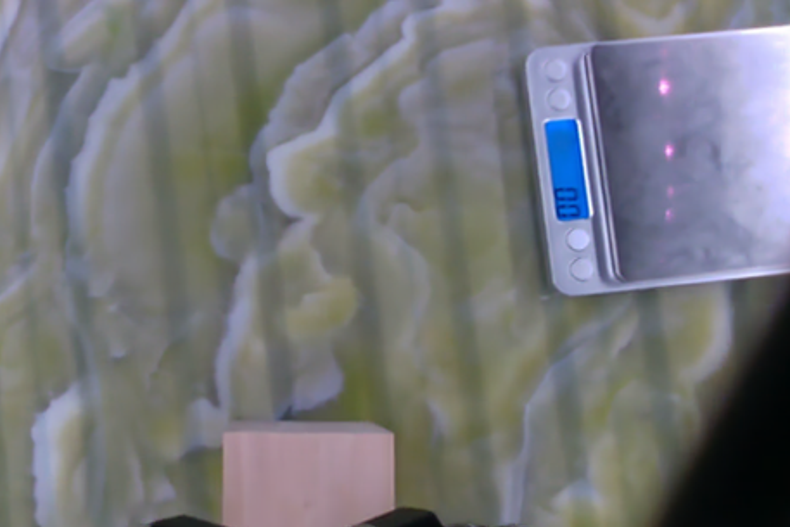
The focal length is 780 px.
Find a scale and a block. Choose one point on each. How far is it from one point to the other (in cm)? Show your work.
Scale: at (683, 132), depth ≈ 32.8 cm
Block: at (306, 476), depth ≈ 26.6 cm
Difference in the image plane ≈ 20.6 cm
Depth difference = 32.8 - 26.6 = 6.2 cm
Distance = sqrt(difference in the image plane^2 + depth difference^2) = sqrt(20.6^2 + 6.2^2) = 21.5 cm
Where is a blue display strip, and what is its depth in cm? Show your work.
Pixel: (564, 137)
Edges: (561, 119), (574, 218)
Span in pixels = sqrt((574 - 561)^2 + (218 - 119)^2) = 100 px
True span ≈ 4.2 cm
Distance from the camera = focal length * true span / span in pixels = 780 * 4.2 / 100 = 32.8 cm
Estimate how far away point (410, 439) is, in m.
0.329
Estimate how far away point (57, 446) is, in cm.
32.2
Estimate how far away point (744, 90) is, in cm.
33.0
